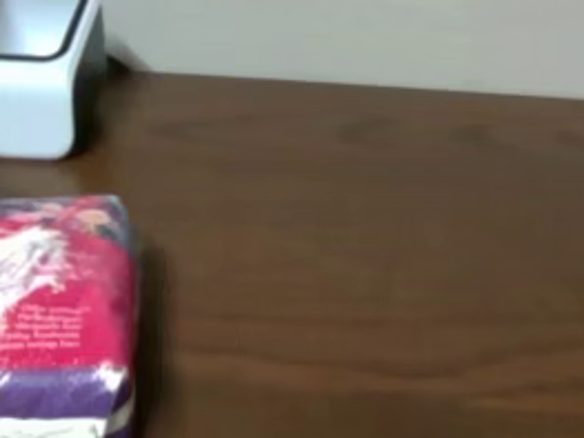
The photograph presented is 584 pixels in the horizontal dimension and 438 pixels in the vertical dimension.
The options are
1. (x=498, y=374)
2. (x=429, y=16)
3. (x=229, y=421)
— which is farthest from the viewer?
(x=429, y=16)

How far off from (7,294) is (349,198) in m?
0.230

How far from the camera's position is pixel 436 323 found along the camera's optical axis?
357 millimetres

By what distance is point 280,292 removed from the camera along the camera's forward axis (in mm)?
373

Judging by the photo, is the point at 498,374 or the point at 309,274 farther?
the point at 309,274

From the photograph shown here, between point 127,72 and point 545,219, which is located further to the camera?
point 127,72

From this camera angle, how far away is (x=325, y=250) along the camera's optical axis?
40.3 cm

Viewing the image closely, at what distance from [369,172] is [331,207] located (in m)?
0.050

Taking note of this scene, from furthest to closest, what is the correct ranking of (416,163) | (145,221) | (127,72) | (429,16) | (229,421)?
(127,72), (429,16), (416,163), (145,221), (229,421)

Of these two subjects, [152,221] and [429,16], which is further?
[429,16]

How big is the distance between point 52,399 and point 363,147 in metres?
0.310

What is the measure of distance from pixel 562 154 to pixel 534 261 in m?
0.136

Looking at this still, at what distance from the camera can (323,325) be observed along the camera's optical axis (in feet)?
1.158

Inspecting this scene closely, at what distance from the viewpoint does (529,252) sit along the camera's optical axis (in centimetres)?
40.7

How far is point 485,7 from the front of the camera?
0.546 meters

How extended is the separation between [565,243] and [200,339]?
21.8 cm

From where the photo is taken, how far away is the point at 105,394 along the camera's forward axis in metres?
0.248

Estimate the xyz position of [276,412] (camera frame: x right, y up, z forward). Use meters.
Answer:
(-0.006, -0.081, 0.308)

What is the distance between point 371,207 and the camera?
1.450 feet

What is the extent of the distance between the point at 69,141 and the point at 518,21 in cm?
34.6

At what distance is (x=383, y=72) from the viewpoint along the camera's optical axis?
1.910ft

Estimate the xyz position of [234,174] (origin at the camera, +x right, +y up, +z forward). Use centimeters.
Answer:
(-3.7, 2.9, 47.0)

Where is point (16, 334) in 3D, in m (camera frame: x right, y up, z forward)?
(-0.097, -0.041, 0.257)
